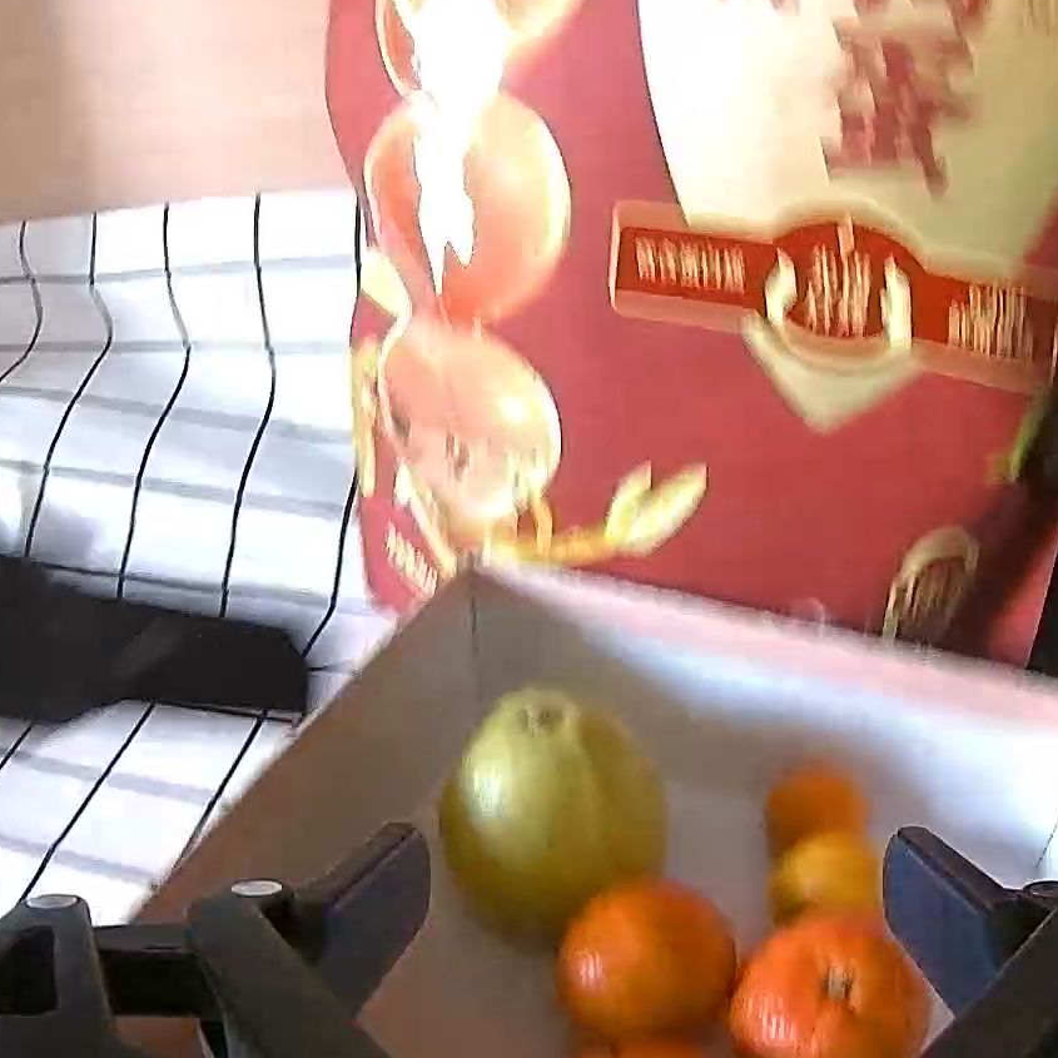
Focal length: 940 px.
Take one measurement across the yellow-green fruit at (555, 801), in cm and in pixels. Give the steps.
Physical size ≈ 5.7 cm
Opposite edges: (451, 871), (638, 747)
Apparent size = √((638 - 451)² + (871 - 747)²) = 224 px
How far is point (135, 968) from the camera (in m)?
0.08
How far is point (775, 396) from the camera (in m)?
0.24
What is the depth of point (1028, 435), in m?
0.23
